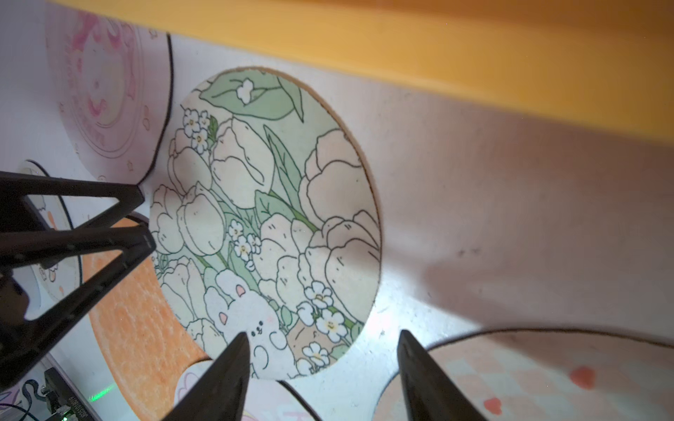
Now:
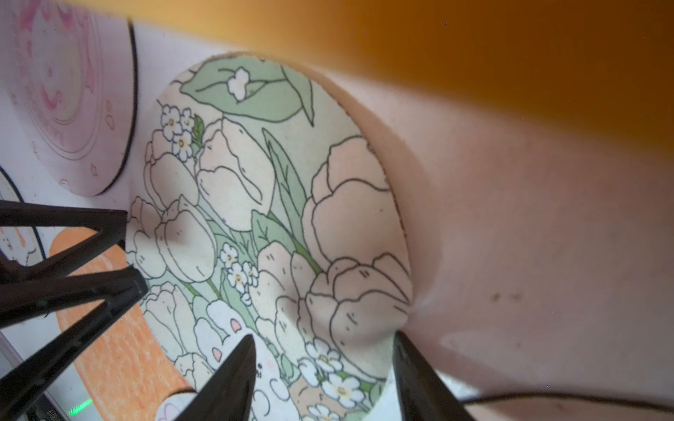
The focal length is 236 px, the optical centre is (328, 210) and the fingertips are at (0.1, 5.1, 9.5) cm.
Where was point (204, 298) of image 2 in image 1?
[214, 268]
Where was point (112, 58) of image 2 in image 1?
[153, 72]
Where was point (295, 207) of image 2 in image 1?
[292, 184]
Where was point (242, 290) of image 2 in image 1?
[246, 258]
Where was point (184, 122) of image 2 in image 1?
[202, 122]
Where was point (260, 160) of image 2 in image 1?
[262, 150]
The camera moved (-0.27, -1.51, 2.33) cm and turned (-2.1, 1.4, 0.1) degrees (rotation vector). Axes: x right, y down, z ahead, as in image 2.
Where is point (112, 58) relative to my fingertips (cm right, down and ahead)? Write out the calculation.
In image 1: (153, 72)
Lens distortion: small
With the camera's turn undone = (153, 72) rotated by (2.1, -1.4, -0.1) degrees = (139, 58)
Shift in x = 139 - 112 = 27 px
Pixels from centre = 139 - 328 = -189 px
Depth = (focal length * move right - pixels from centre * move ahead) / shift = (236 * (-0.27) - (-189) * 2.33) / 27 = (-63.72 - (-440.37)) / 27 = 376.65 / 27 = 13.9 cm
Right of the camera: about -12.7 cm
Down from the camera: about -8.4 cm
Offset = (right, down, depth) - fingertips = (-12.7, -8.4, 13.9) - (0.1, 5.1, 9.5) = (-12.8, -13.5, 4.4) cm
Between the fingers? no
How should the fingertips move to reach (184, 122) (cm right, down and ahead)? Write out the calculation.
In image 1: (202, 122)
Lens distortion: small
With the camera's turn undone = (202, 122) rotated by (2.1, -1.4, -0.1) degrees = (192, 111)
Shift in y = 111 - 122 = -11 px
Pixels from centre = 111 - 210 = -99 px
Depth = (focal length * move down - pixels from centre * move ahead) / shift = (236 * (-1.51) - (-99) * 2.33) / (-11) = (-356.36 - (-230.67)) / (-11) = -125.69 / (-11) = 11.4 cm
Right of the camera: about -6.9 cm
Down from the camera: about -3.9 cm
Offset = (right, down, depth) - fingertips = (-6.9, -3.9, 11.4) - (0.1, 5.1, 9.5) = (-7.0, -9.0, 1.9) cm
Between the fingers? no
